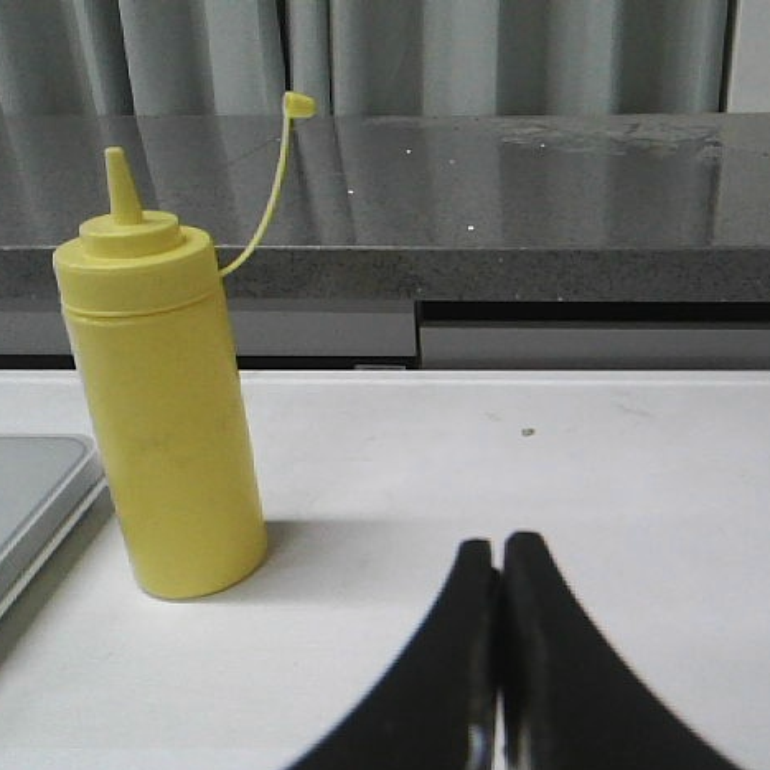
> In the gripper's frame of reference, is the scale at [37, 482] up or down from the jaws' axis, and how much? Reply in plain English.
Move the gripper 12.1 cm down.
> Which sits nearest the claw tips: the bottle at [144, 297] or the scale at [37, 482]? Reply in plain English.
closer: the bottle
